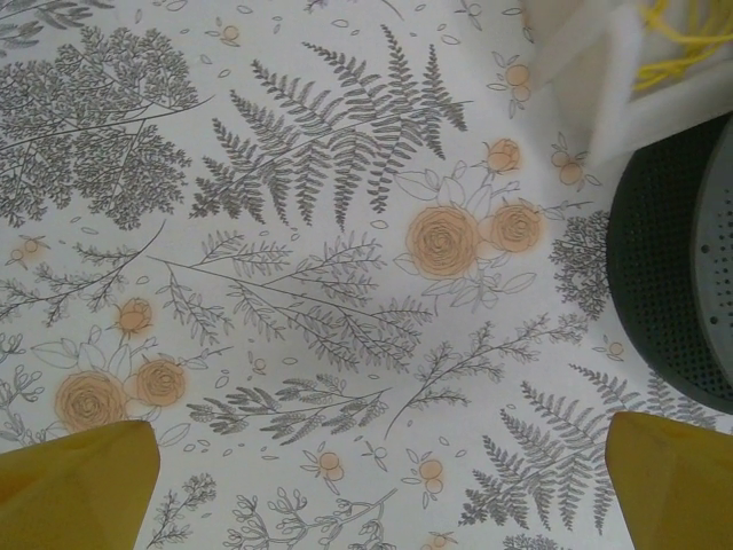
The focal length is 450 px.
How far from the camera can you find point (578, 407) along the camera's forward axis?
0.253 meters

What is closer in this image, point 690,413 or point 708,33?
point 708,33

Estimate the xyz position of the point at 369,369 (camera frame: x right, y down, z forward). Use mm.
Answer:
(-1, 52, 249)

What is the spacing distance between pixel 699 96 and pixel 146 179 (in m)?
0.279

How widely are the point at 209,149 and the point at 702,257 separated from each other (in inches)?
9.44

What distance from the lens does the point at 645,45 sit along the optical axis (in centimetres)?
24.2

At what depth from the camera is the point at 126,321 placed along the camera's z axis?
245 mm

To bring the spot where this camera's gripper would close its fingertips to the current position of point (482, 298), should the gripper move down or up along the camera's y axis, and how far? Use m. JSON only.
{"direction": "up", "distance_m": 0.022}

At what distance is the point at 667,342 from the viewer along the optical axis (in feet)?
0.797

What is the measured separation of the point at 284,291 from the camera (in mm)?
246

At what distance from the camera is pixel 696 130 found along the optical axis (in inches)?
9.21

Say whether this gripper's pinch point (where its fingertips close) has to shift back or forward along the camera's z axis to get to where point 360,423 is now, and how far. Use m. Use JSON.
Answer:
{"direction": "forward", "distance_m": 0.157}

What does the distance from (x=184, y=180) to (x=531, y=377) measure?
22.1 cm

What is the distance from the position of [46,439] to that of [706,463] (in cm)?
30.2

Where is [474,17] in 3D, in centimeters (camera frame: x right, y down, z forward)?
(5.7, -14.0, 24.0)

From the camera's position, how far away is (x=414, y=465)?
0.253m

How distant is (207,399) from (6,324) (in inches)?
4.65

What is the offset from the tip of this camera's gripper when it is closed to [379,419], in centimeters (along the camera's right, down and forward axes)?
(0.3, 4.7, 15.7)

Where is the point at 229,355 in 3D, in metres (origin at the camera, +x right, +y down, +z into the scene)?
(-0.078, 0.044, 0.247)

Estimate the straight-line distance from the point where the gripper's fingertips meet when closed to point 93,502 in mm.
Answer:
53

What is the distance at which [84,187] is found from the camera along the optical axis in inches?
9.48

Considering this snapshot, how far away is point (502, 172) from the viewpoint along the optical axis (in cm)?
24.5

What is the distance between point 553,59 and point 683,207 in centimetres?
10.9
